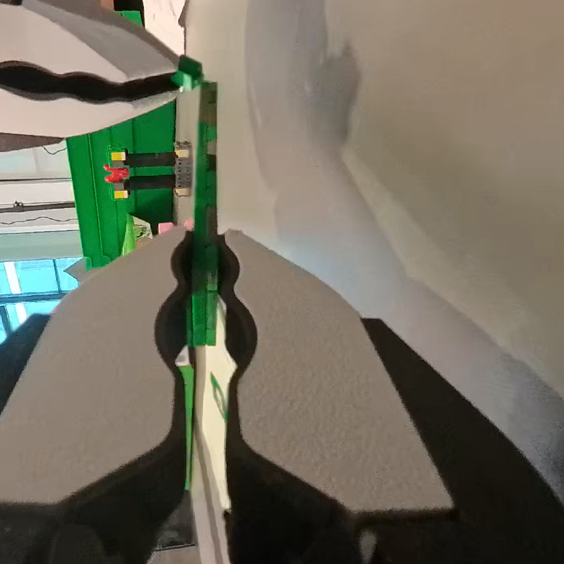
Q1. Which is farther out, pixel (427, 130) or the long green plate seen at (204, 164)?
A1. long green plate seen at (204, 164)

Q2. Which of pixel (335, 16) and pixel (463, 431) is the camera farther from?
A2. pixel (335, 16)

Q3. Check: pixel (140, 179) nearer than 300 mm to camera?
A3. no

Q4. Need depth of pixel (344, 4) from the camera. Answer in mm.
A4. 159

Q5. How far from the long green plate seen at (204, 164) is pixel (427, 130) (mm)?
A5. 62

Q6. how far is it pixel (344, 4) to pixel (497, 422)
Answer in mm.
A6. 127

